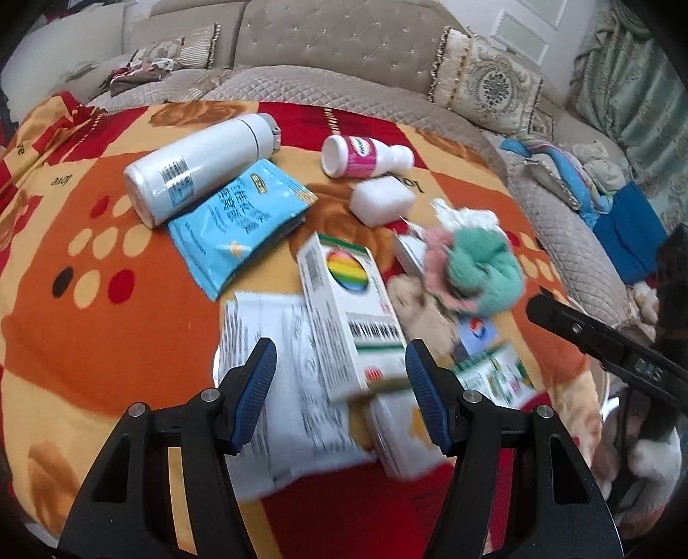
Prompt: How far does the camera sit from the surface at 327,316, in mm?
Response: 144 mm

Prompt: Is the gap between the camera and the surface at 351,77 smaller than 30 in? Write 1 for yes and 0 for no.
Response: 0

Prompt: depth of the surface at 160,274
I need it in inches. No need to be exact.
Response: 7 in

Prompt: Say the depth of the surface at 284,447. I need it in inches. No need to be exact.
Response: 4 in

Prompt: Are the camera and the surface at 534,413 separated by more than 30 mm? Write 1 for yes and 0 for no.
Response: 1

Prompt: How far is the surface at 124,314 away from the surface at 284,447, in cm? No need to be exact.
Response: 15 cm

